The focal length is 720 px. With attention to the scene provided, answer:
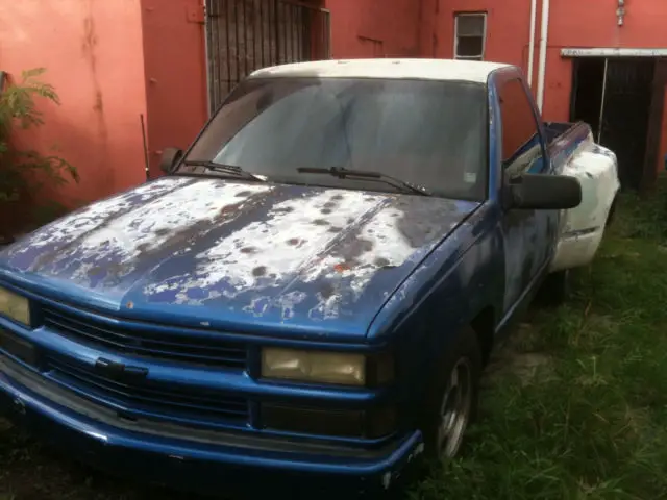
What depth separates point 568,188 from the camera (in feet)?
10.4

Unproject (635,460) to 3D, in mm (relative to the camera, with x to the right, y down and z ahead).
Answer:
(1277, 893, 3029)

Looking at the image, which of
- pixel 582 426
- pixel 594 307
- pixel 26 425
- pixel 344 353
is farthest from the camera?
pixel 594 307

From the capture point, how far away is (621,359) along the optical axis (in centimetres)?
414

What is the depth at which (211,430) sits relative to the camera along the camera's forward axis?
237 centimetres

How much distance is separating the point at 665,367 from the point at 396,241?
2.12 m

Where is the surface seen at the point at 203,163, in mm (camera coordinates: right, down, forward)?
(-672, -451, 3709)

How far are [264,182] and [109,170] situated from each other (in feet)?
11.2

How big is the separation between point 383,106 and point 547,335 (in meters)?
1.95

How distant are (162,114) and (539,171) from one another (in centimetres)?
349

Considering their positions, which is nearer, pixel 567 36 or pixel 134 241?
pixel 134 241

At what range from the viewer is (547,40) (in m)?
11.5

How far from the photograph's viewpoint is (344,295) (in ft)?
7.72

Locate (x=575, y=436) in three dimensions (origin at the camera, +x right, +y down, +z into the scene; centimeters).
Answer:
(108, 84, 320)

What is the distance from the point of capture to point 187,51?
6391 millimetres

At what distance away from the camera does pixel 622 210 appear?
28.2ft

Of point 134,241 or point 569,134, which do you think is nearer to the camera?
point 134,241

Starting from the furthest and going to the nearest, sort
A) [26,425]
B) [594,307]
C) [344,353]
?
1. [594,307]
2. [26,425]
3. [344,353]

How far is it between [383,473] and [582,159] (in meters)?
3.68

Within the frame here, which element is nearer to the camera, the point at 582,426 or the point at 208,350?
the point at 208,350

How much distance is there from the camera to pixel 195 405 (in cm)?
238

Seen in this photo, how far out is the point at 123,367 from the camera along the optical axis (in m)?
2.37

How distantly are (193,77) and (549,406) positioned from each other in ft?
14.7
